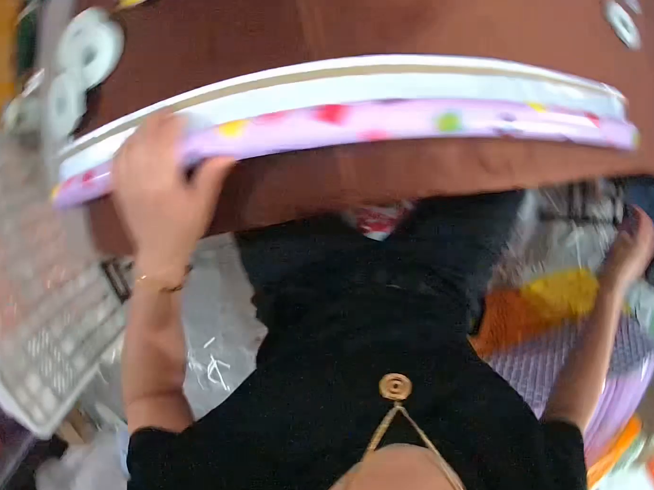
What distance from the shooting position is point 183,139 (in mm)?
206

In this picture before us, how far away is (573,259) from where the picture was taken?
1.047 meters

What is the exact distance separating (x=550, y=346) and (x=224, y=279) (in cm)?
121.2

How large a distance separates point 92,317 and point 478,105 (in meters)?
0.827

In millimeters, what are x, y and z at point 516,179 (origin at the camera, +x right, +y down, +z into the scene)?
(187, -65, 238)

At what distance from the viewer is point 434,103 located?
0.626 feet

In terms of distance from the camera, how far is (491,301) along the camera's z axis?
3.321ft

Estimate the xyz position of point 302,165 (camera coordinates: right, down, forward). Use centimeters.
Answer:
(-2.0, -6.5, 23.4)

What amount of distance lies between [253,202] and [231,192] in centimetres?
2.2

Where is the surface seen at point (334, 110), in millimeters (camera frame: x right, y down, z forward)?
(6, -98, 197)

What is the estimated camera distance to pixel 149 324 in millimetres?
249

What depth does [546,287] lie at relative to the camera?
40.42 inches

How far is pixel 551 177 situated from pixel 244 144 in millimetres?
301

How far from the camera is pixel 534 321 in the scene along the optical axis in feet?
2.657

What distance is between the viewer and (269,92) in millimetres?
198

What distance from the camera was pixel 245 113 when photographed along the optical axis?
7.95 inches
